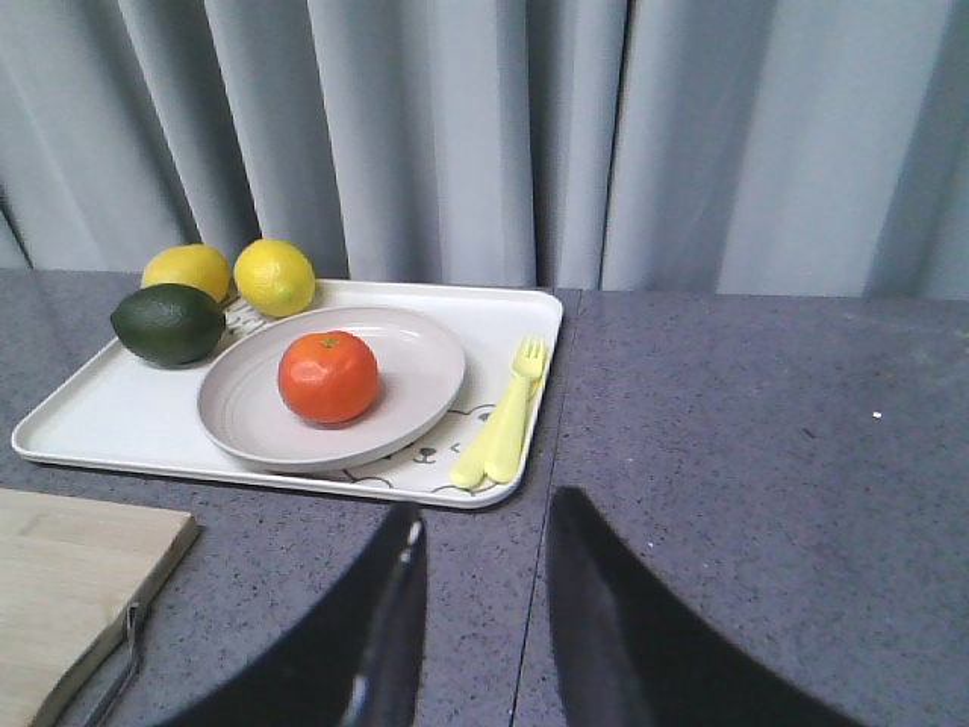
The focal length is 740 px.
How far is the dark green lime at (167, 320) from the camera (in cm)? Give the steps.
True size ≈ 6.5 cm
Edge pixels: (158, 285), (180, 364)
Size in pixels = sqrt((180 - 158)^2 + (364 - 285)^2) = 82 px
Depth = focal length * true size / size in pixels = 740 * 6.5 / 82 = 58.7 cm
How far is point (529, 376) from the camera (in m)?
0.560
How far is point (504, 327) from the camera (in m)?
0.639
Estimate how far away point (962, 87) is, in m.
0.559
